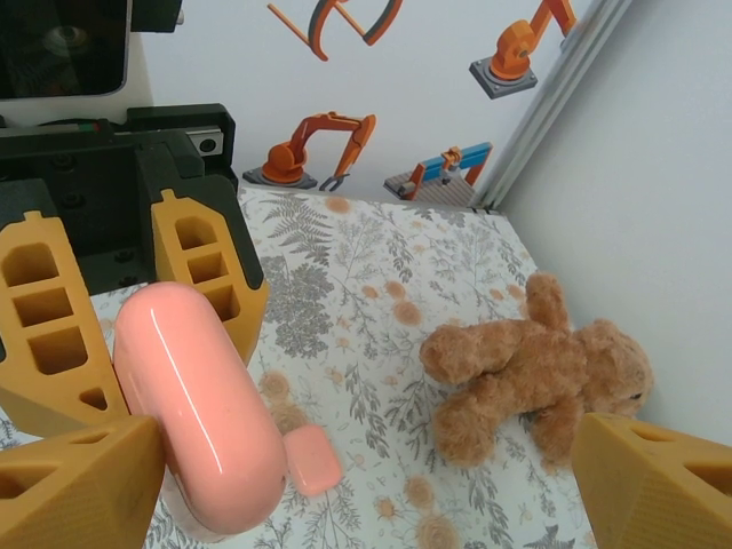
Prompt: Want the teddy bear closer to the image centre? Push it from which side, left or right?
Response: right

Prompt: Would a person facing the camera need to reach to their right to get the teddy bear?
Response: no

